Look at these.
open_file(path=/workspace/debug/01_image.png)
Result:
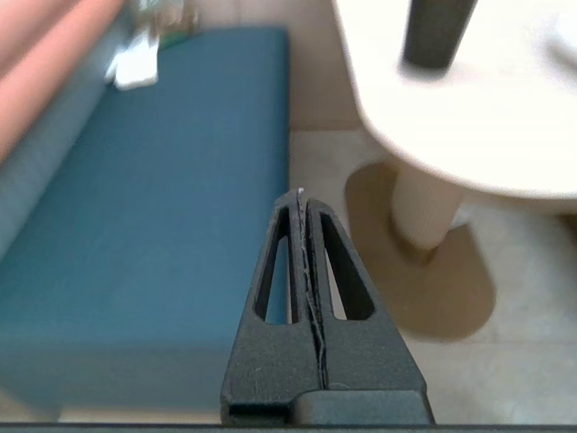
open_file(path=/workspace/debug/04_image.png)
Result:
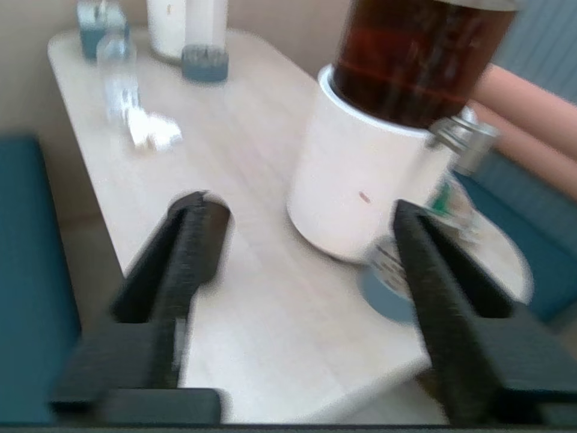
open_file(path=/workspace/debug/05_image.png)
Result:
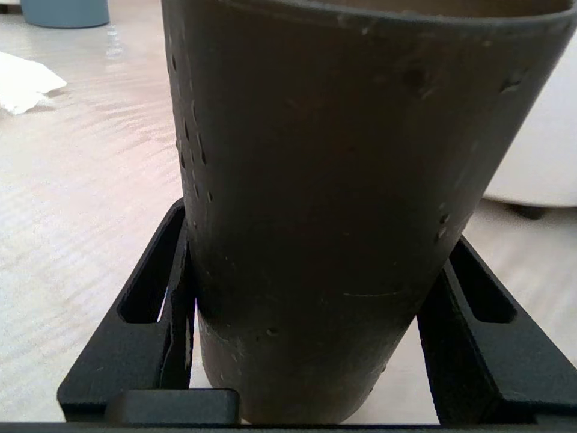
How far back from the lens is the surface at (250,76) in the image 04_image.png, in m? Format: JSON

{"answer_m": 1.088}

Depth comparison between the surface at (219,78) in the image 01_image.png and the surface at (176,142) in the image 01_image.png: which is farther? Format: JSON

{"answer": "surface at (219,78) in the image 01_image.png"}

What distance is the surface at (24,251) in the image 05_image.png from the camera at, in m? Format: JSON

{"answer_m": 0.197}

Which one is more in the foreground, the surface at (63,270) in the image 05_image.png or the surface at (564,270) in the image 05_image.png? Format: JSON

{"answer": "surface at (63,270) in the image 05_image.png"}

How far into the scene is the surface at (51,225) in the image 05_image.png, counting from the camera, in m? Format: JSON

{"answer_m": 0.215}

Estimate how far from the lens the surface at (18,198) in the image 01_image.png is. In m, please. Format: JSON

{"answer_m": 0.774}

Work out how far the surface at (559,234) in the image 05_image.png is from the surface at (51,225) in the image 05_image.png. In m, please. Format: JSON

{"answer_m": 0.337}

